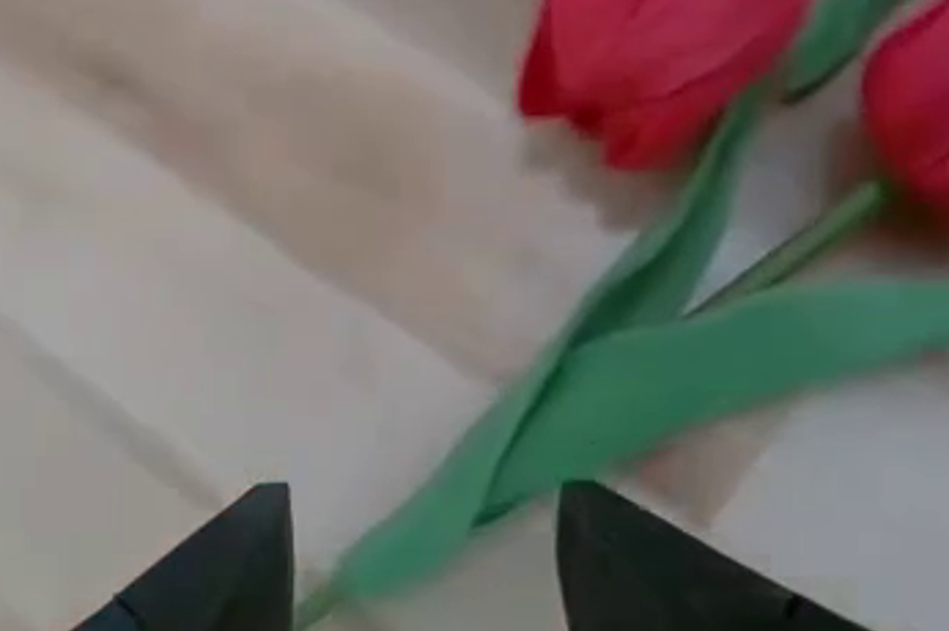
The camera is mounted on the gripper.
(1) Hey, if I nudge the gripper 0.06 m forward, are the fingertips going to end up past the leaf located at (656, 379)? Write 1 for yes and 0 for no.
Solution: 1
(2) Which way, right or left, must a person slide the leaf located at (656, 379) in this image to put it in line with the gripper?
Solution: left
